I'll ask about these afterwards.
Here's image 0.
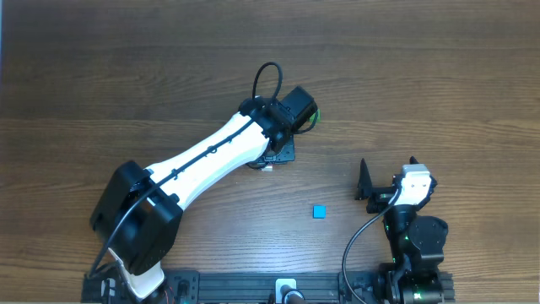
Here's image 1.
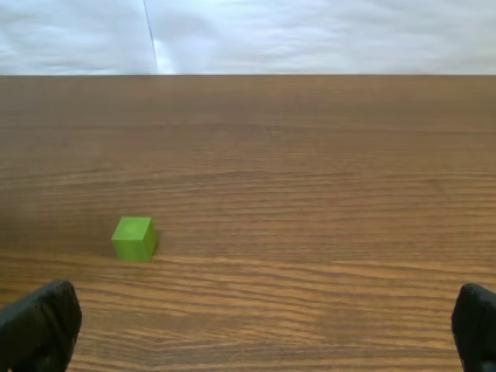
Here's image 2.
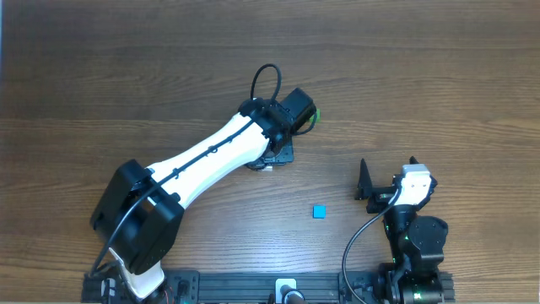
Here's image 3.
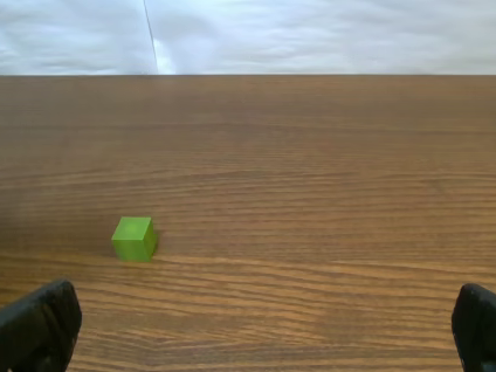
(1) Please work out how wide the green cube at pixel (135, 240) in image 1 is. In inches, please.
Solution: 1.4
